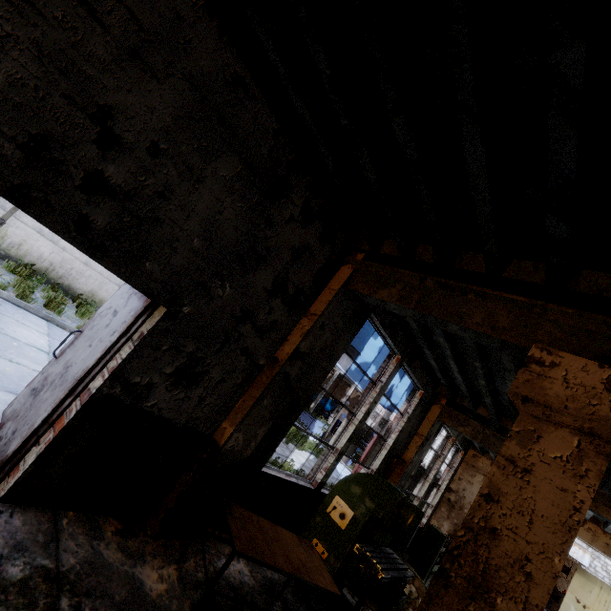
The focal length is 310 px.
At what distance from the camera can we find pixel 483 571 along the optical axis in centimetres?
207

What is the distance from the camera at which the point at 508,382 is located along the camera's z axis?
5.07 m

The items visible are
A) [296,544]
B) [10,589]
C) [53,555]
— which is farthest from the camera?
[296,544]

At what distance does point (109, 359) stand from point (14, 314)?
5578mm

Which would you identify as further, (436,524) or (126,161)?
(436,524)

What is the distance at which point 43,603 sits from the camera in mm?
2291

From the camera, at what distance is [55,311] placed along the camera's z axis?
8367 millimetres

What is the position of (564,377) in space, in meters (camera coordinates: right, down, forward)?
(2.08, 0.58, 2.45)

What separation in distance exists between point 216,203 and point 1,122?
1.60 meters

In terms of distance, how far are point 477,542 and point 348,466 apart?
20.8 m

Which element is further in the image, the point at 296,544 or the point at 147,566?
the point at 296,544

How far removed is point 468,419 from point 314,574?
234 inches

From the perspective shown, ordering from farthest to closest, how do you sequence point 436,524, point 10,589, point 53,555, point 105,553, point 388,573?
point 436,524 > point 388,573 > point 105,553 > point 53,555 > point 10,589

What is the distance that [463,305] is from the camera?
332cm

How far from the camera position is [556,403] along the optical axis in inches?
93.7

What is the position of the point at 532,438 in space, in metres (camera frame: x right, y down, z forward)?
(1.73, 1.02, 2.33)

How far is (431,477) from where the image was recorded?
10.4 m

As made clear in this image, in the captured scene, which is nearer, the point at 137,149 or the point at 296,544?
the point at 137,149

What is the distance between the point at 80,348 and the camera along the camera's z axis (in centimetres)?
360

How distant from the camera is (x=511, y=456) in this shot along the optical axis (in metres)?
2.34

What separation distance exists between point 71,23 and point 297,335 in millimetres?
3570

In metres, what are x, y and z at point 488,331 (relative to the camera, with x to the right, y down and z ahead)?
(1.85, 0.27, 3.09)

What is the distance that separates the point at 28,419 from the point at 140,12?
3935 millimetres
